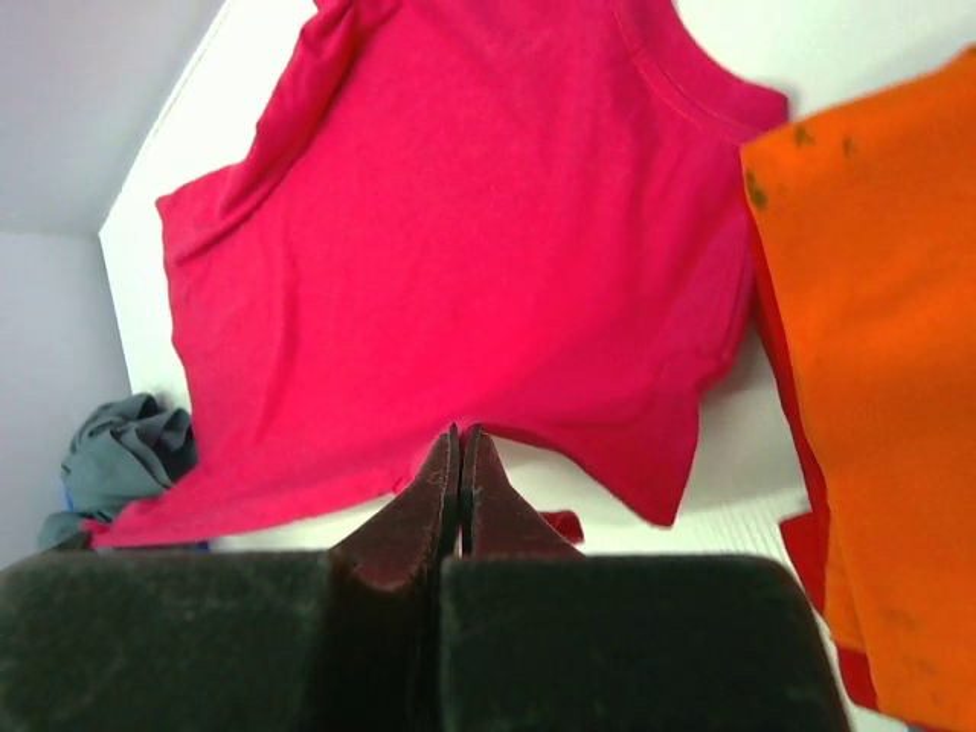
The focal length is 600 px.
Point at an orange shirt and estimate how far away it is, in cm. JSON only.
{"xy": [862, 189], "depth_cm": 17.5}
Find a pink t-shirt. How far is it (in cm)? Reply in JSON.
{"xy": [479, 220], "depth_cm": 37.3}
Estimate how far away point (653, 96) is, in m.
0.295
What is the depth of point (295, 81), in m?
0.440
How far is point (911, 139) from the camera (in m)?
0.165
